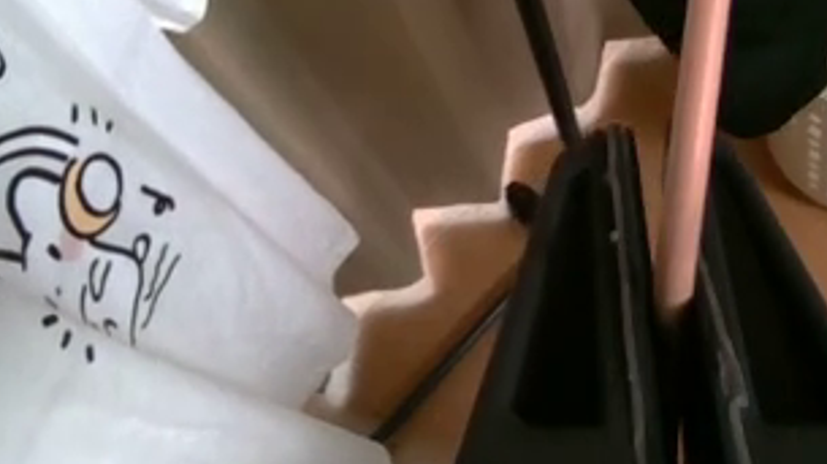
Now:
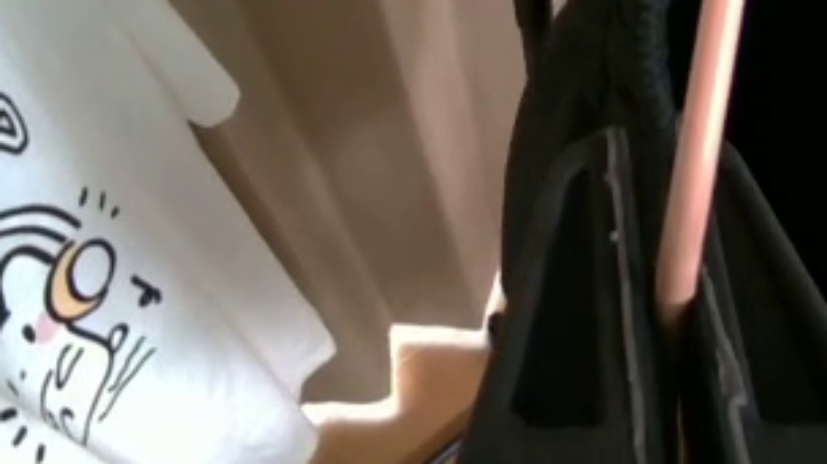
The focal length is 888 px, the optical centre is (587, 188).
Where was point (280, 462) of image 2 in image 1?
[327, 350]
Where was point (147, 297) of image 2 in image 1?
[161, 205]
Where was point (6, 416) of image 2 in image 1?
[49, 322]
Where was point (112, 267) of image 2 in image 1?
[119, 179]
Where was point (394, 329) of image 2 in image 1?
[416, 214]
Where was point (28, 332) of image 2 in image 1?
[53, 251]
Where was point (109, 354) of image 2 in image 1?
[137, 264]
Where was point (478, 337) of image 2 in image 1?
[499, 214]
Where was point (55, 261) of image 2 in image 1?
[62, 180]
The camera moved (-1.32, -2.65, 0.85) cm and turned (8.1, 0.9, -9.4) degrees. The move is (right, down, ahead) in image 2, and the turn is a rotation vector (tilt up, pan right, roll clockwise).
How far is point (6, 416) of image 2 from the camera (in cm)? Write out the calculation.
Match in image 1: (49, 322)
Lens distortion: too large to triangulate
Estimated depth ≈ 41.3 cm
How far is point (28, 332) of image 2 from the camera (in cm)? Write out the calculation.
Match in image 1: (53, 251)
Lens distortion: too large to triangulate
Estimated depth ≈ 50.0 cm
